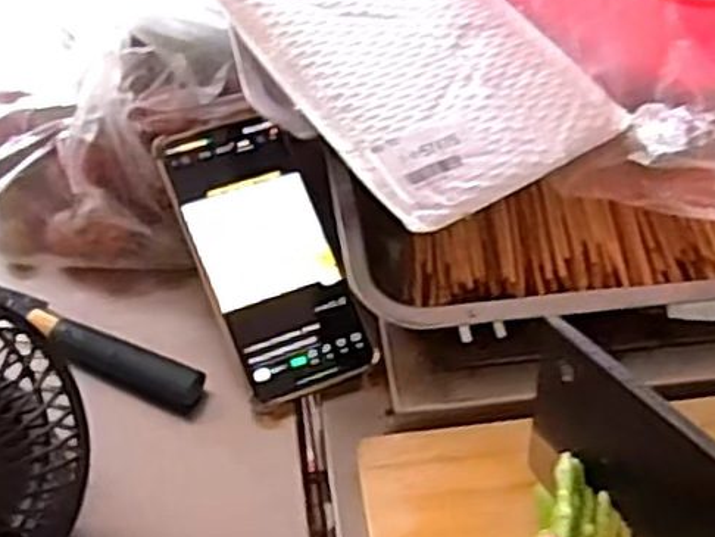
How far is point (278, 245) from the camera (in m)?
0.538
